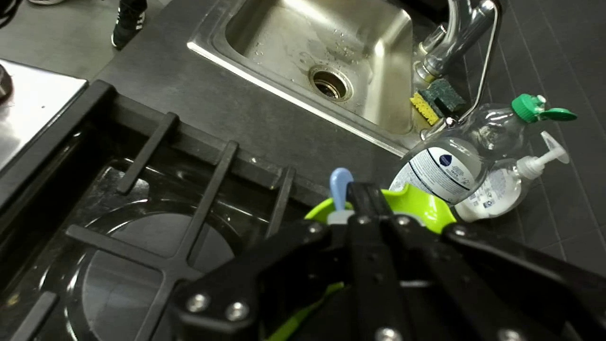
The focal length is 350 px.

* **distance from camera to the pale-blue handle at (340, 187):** 17.9 cm
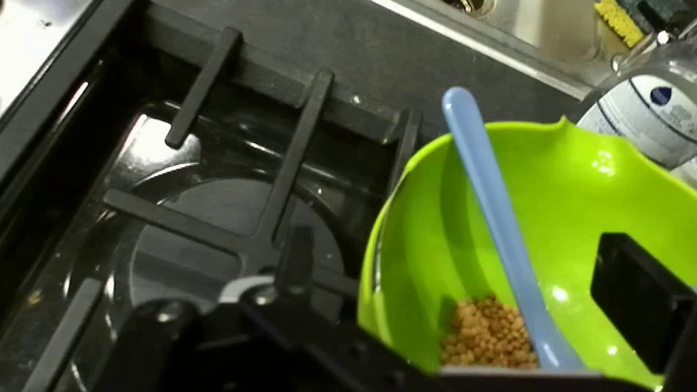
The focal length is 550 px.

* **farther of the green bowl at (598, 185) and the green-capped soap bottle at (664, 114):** the green-capped soap bottle
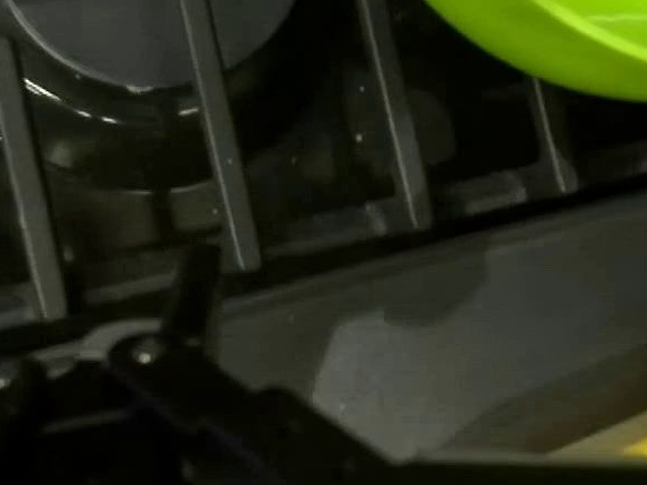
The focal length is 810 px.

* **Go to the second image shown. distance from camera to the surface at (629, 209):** 26.9 cm
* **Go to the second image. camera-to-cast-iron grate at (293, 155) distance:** 28.8 cm
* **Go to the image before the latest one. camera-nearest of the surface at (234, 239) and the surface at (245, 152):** the surface at (234, 239)
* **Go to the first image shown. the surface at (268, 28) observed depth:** 80.7 cm
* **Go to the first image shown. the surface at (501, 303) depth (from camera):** 7.8 cm
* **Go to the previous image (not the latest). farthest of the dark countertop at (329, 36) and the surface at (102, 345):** the dark countertop at (329, 36)
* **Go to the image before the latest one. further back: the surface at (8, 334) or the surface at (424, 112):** the surface at (424, 112)
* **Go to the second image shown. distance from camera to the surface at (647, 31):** 58.1 cm
